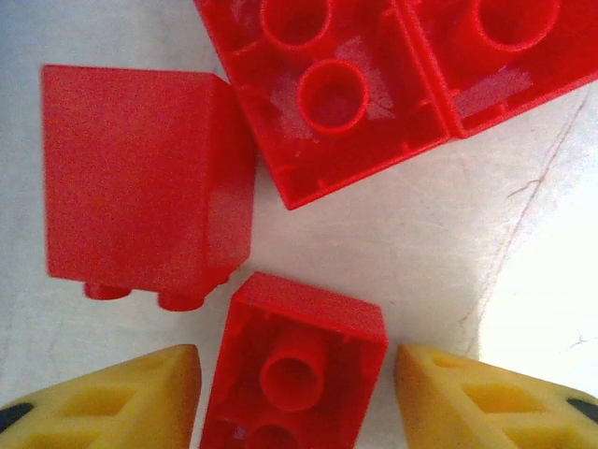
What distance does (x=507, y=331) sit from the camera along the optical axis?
0.09m

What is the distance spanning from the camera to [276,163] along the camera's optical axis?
0.07 meters

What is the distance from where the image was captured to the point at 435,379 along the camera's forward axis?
0.07 metres

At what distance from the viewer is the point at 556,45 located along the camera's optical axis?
0.206 ft

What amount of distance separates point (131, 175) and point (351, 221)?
0.165ft

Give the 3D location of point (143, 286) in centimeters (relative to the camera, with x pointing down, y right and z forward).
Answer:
(1.1, -2.7, 6.5)

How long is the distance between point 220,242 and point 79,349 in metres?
0.07

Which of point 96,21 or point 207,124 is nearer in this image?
point 207,124

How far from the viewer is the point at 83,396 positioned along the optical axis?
6.7cm

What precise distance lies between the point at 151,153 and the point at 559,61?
0.07 metres

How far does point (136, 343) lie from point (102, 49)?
79 millimetres

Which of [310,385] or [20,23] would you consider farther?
[20,23]

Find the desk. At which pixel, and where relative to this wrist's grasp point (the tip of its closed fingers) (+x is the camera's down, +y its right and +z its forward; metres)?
[486, 243], offset (-0.031, 0.044, -0.007)

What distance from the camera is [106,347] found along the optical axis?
0.345ft

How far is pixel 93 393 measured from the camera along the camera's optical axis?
0.225 ft

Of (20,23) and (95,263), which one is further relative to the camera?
(20,23)

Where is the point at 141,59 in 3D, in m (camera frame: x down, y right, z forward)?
(-0.042, -0.038, 0.091)

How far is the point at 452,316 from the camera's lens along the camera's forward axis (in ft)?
0.29

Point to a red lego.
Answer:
(294,360)
